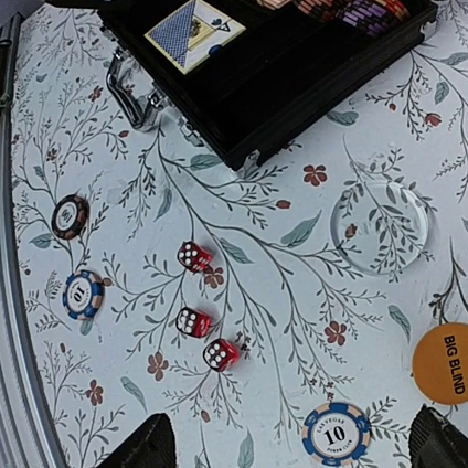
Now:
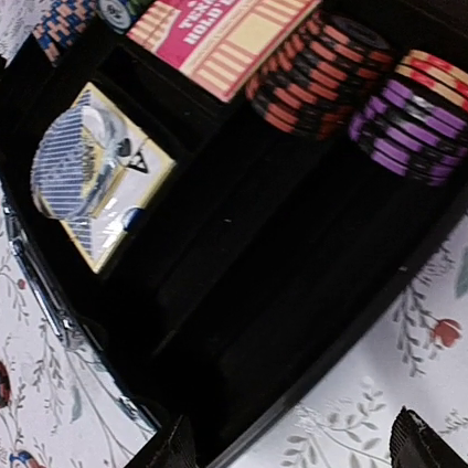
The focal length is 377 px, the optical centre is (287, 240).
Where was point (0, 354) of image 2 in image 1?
[84, 192]
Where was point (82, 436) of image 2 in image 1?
[163, 228]
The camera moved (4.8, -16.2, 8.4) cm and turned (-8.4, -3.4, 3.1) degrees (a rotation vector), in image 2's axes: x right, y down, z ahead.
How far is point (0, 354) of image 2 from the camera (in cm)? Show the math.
In image 1: (84, 192)
Lens distortion: too large to triangulate
Estimated depth ~ 21.5 cm
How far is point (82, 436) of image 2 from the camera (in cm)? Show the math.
In image 1: (163, 228)
Lens distortion: too large to triangulate
Estimated depth ~ 18.3 cm
